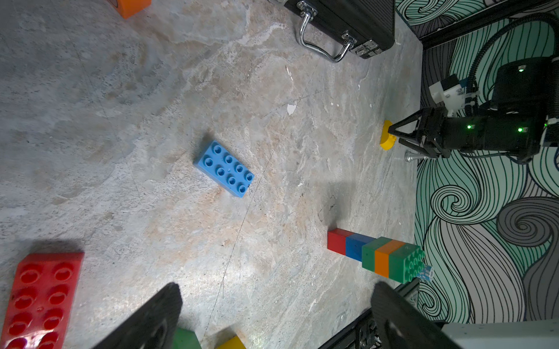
Question: What side-to-side motion aligns the claw with the black briefcase?
Answer: 5.1in right

Question: Distance of the black briefcase from the lens?
Answer: 12.2in

